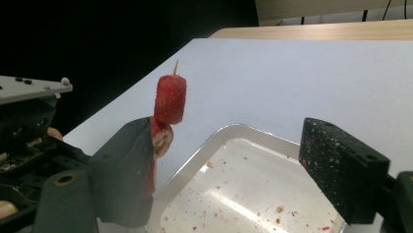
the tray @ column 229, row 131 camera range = 10.2 in.
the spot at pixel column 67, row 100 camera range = 35.0 in.
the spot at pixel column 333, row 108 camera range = 9.5 in.
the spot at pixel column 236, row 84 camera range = 13.9 in.
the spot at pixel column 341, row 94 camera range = 9.9 in.
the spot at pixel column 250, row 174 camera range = 8.4 in.
